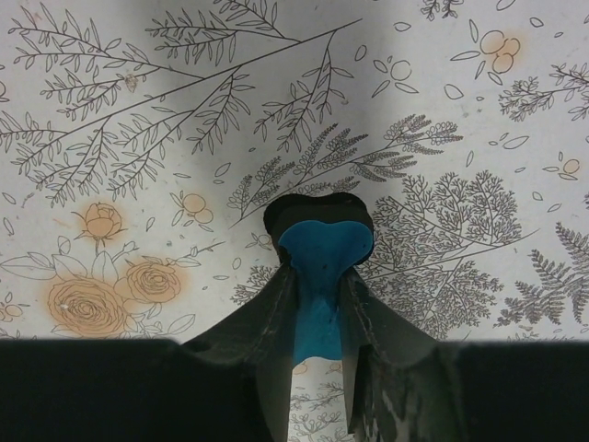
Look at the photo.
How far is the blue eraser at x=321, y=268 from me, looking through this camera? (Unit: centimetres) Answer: about 13.5 cm
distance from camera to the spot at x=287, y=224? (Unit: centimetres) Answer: about 13.1 cm
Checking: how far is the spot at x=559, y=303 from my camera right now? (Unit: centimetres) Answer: about 21.5 cm
